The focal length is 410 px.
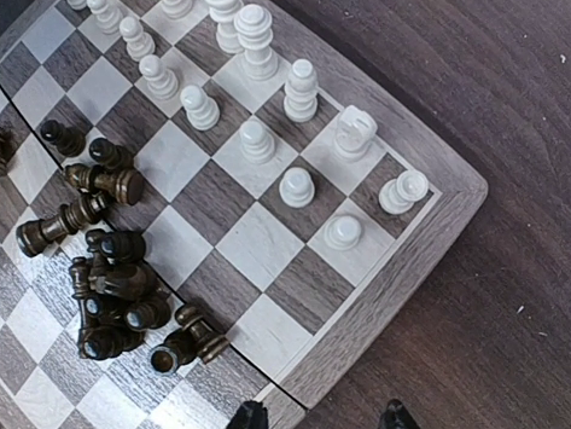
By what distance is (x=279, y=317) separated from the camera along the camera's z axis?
0.605ft

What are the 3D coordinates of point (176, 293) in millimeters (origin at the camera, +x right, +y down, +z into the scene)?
(-52, 37, 188)

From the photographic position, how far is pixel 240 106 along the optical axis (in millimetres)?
197

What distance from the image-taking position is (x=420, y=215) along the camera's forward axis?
0.618 ft

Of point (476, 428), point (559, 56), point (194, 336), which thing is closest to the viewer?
point (194, 336)

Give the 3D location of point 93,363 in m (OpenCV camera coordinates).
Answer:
(-0.098, 0.075, 0.184)

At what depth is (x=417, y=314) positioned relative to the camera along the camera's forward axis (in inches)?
8.15

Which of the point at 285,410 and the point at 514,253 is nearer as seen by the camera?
the point at 285,410

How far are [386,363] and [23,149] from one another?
9.13 inches

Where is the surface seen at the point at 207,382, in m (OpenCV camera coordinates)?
(-0.038, 0.079, 0.181)

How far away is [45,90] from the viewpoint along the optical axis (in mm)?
202

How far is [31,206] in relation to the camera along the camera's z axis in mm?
194

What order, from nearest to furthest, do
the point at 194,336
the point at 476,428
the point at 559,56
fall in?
the point at 194,336 < the point at 476,428 < the point at 559,56

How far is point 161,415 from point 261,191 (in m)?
0.12

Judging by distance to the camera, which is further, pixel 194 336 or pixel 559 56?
pixel 559 56

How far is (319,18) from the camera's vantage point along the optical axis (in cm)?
22.8

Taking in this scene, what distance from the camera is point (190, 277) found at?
187 millimetres

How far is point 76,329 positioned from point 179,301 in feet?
0.20

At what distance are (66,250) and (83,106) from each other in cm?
7.7

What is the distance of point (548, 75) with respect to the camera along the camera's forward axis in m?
0.22

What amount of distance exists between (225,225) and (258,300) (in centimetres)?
3.8

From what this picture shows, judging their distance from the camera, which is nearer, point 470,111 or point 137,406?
point 137,406

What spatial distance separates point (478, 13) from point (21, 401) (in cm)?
36.7
